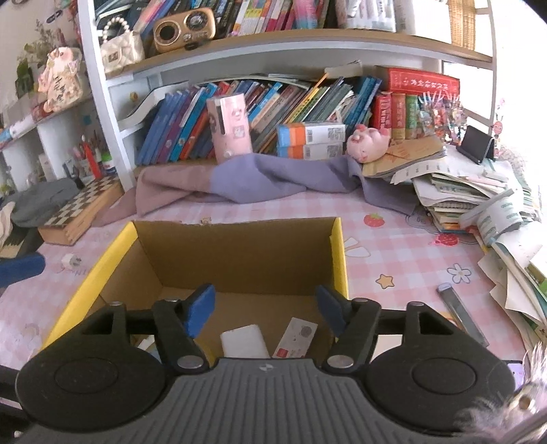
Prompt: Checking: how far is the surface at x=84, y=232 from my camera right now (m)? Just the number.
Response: 0.509

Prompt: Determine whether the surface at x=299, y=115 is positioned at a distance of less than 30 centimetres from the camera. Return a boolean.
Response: false

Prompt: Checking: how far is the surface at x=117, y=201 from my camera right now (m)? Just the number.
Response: 0.620

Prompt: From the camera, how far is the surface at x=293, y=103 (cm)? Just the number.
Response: 54.1

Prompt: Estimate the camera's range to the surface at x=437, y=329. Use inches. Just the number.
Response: 2.7

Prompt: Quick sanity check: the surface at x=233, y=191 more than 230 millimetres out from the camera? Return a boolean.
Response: true

